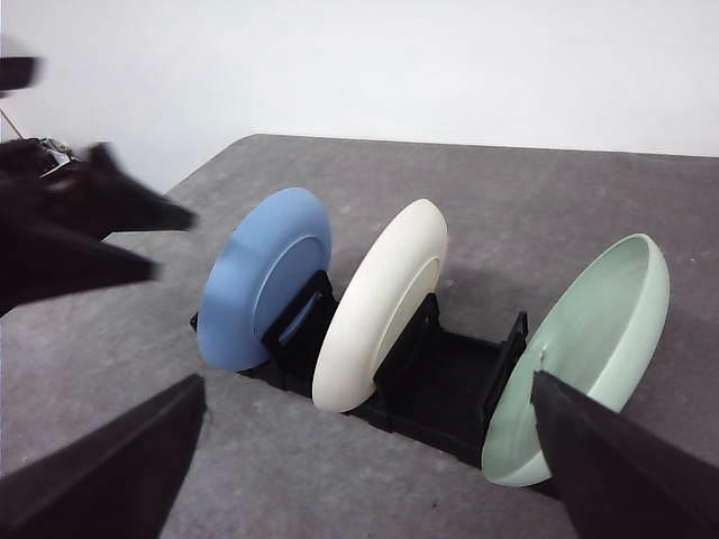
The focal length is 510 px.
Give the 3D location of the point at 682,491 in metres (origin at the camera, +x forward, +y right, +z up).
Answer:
(0.075, 0.046, -0.033)

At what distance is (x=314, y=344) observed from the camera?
556 millimetres

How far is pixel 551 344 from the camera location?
1.443ft

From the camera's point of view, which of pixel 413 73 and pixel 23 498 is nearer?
pixel 23 498

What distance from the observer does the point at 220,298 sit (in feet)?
1.399

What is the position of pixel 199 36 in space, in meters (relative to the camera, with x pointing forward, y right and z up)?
(0.987, -0.328, 0.448)

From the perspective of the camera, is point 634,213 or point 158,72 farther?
point 158,72

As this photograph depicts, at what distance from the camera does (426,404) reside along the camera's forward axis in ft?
1.524

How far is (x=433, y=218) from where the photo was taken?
0.402 meters

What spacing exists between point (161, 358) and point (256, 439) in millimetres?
207

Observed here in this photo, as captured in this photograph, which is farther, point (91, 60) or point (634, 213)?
point (91, 60)

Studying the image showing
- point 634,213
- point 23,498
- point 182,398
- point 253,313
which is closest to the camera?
point 23,498

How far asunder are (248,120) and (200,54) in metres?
0.153

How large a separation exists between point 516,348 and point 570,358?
0.149ft

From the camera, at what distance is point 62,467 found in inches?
3.17

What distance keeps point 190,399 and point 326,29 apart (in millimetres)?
816

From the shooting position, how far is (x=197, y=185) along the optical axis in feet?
3.225

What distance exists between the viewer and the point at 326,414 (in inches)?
19.56

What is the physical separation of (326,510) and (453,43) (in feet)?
2.008

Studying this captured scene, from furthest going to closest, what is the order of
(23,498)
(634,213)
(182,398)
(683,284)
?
(634,213), (683,284), (182,398), (23,498)

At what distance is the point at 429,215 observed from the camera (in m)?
0.400

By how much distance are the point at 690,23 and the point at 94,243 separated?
616 mm

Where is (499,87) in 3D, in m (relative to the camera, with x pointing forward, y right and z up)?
(0.720, 0.184, 0.256)
